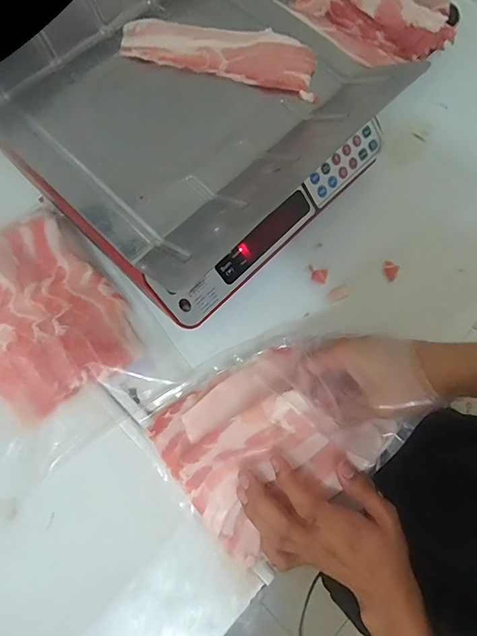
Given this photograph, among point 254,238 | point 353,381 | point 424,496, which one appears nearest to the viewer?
point 353,381

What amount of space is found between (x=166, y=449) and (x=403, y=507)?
364 millimetres

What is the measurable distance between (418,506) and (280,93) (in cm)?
54.9

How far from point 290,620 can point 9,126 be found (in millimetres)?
1431

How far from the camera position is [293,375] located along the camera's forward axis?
1.295ft

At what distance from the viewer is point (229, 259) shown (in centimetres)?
44.9

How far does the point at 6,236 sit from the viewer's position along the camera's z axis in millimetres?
481

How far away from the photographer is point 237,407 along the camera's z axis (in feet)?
1.34

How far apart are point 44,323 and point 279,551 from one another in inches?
12.76

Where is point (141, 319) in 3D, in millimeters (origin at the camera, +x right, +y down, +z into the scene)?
(-109, 2, 468)

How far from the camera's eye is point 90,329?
0.44 metres

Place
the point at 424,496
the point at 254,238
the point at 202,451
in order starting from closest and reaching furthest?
the point at 202,451 → the point at 254,238 → the point at 424,496

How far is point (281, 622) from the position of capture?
1243 mm

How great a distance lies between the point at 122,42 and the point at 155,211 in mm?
221

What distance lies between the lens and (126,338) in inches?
18.09

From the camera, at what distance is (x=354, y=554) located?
1.207 feet

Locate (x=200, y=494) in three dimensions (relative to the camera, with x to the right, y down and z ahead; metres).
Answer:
(-0.036, 0.167, 0.394)

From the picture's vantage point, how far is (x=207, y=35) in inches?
18.33

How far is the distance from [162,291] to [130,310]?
2.82 inches

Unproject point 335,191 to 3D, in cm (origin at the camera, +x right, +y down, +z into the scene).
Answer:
(11.6, -15.2, 49.7)

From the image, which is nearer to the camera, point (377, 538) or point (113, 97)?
point (377, 538)

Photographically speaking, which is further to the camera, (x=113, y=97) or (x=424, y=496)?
(x=424, y=496)

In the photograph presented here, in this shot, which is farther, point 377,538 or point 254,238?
point 254,238
